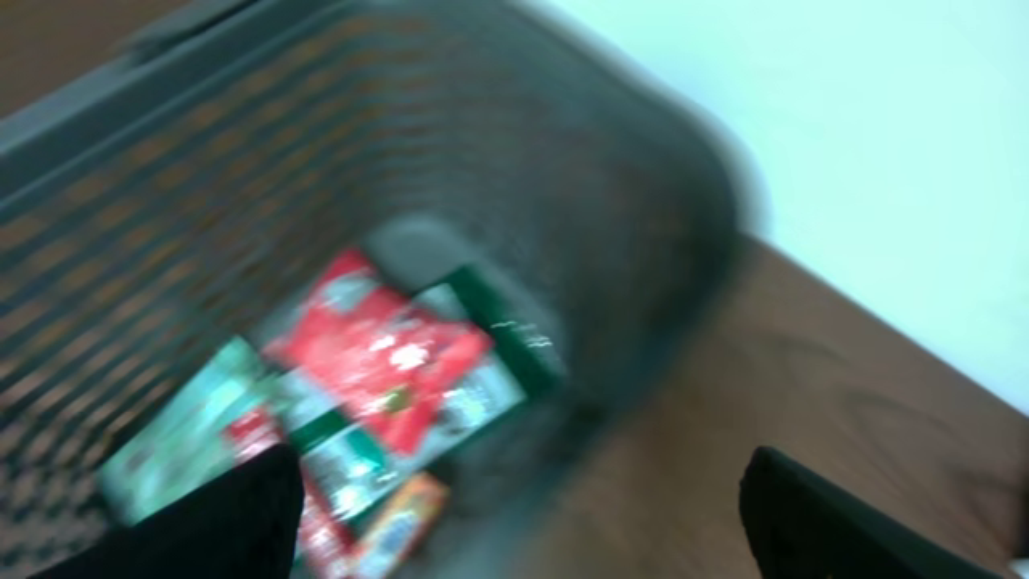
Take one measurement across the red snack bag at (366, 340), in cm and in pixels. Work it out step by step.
Physical size ≈ 13.8 cm
Opposite edges: (308, 298), (442, 395)
Size in pixels = √((442 - 308)² + (395 - 298)²) = 165 px
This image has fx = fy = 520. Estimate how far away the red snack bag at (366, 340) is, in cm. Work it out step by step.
Distance = focal length × physical size / size in pixels = 520 × 13.8 / 165 = 43.5 cm
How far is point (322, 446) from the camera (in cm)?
40.5
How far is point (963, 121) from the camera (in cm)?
35.5
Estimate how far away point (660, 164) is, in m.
0.27
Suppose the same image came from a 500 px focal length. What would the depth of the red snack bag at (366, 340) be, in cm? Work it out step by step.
Distance = focal length × physical size / size in pixels = 500 × 13.8 / 165 = 41.8 cm
